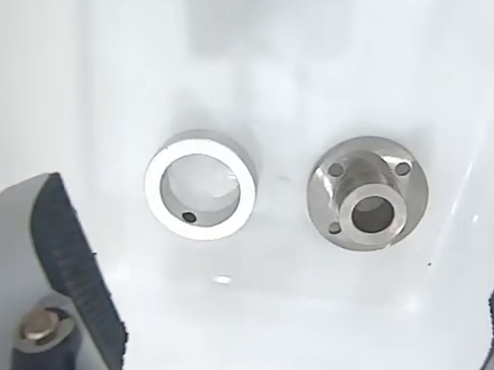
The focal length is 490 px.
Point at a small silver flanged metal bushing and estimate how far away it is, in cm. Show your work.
Location: (369, 191)
Opposite edges: (307, 193), (427, 193)
Apparent size = 427 − 307 = 120 px
Actual size ≈ 5.5 cm
Distance = focal length × actual size / apparent size = 490 × 5.5 / 120 = 22.5 cm
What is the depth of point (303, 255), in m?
0.249
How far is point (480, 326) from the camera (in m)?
0.269
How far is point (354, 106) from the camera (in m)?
0.215
